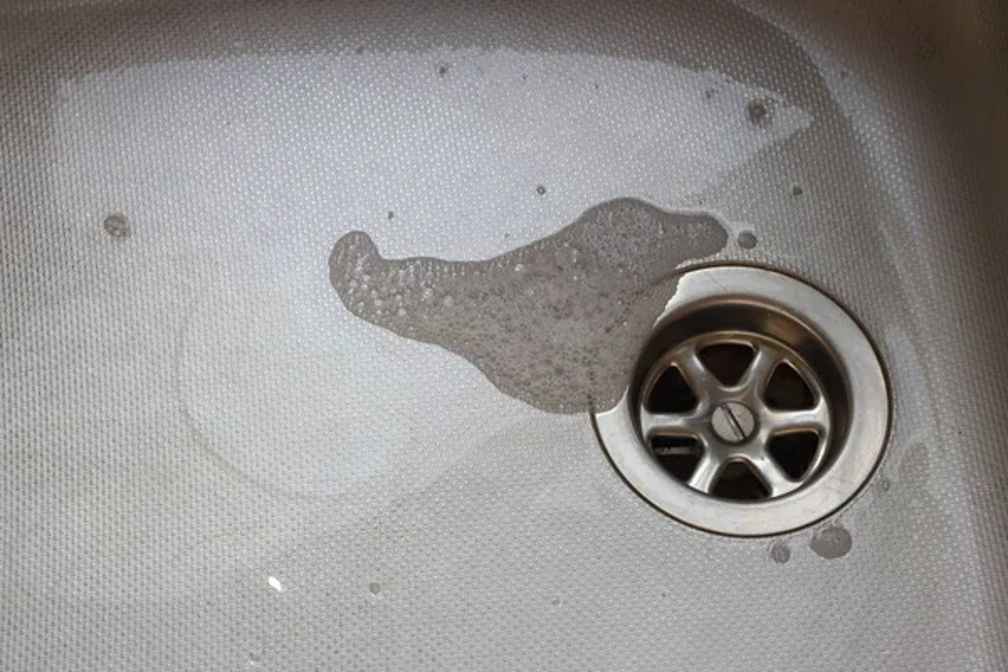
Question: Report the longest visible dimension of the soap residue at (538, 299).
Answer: I'd guess 9.2 cm.

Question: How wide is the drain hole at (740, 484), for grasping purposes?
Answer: 1.3 cm or so.

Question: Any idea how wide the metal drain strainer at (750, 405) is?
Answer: Approximately 6.8 cm.

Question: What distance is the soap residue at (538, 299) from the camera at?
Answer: It's roughly 46.1 cm from the lens.

